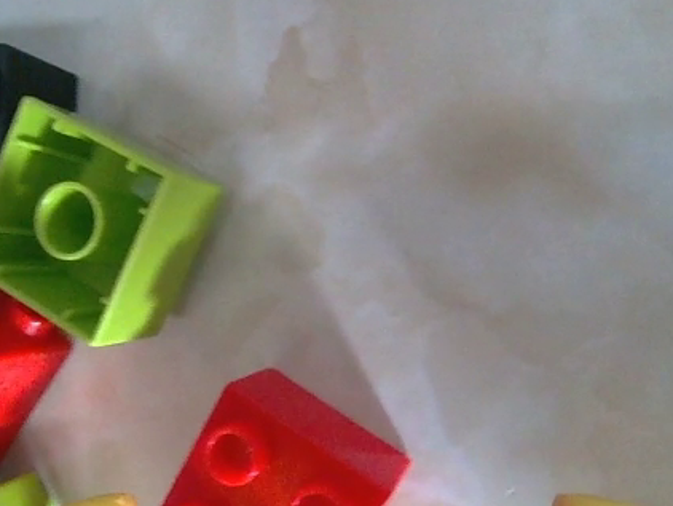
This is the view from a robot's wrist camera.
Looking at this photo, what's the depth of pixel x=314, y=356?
11.6 centimeters or so.

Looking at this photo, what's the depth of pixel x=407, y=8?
11.3 centimeters or so.

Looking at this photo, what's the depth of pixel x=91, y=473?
12.8 centimeters or so.

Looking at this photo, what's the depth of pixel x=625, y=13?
10.3 centimeters or so.

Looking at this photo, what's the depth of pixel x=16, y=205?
11.2 centimeters or so.

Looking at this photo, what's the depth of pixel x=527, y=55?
10.7 centimeters or so.

